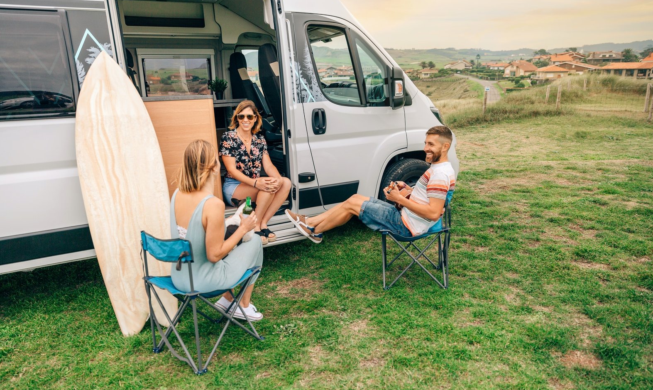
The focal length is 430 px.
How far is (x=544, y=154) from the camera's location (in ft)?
29.9

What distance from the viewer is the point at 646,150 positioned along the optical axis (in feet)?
29.7

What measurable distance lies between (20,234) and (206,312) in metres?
1.42

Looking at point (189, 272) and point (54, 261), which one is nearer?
point (189, 272)

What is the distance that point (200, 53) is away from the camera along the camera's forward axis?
618 cm

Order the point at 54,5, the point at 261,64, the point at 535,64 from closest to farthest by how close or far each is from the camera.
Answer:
1. the point at 54,5
2. the point at 261,64
3. the point at 535,64

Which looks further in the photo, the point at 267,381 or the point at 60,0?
the point at 60,0

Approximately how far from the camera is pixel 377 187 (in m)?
4.51

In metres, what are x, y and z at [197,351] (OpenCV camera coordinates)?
(-0.75, 0.91, 2.47)

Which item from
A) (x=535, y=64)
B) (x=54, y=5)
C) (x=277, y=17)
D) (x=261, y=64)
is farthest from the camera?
(x=535, y=64)

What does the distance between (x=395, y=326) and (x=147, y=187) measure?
6.98 feet

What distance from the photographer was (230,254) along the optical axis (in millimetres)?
2744

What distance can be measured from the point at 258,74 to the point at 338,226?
2129 millimetres

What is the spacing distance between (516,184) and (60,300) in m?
6.24

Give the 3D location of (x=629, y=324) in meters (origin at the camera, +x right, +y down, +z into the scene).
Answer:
(2.09, 0.89, 2.94)

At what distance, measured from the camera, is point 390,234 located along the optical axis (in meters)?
3.41

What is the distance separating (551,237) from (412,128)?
6.24ft

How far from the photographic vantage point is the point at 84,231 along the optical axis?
3214 millimetres

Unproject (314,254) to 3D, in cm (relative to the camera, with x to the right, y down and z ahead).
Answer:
(-12, 60, 433)

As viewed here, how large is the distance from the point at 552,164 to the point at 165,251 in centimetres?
776

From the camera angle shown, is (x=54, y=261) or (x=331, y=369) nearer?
(x=331, y=369)

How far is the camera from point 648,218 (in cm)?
505

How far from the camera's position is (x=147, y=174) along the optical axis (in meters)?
3.29
